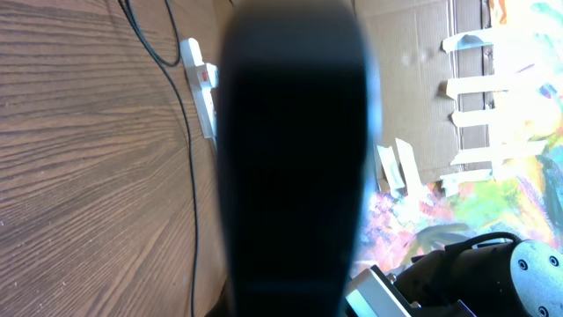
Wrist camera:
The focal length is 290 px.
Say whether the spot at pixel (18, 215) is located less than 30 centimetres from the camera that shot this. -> yes
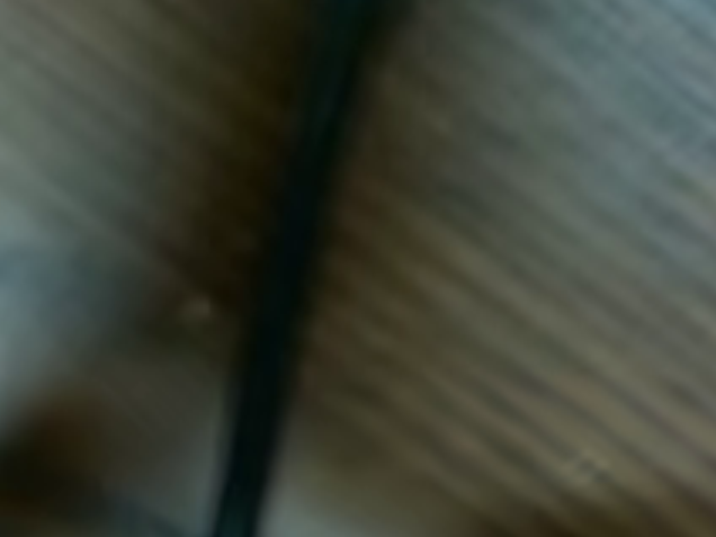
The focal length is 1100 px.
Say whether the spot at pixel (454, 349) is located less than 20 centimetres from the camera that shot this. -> yes
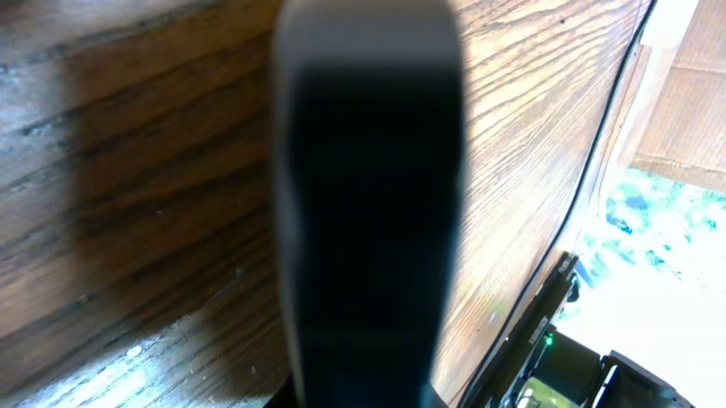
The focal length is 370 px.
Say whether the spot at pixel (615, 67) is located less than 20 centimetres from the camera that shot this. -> no
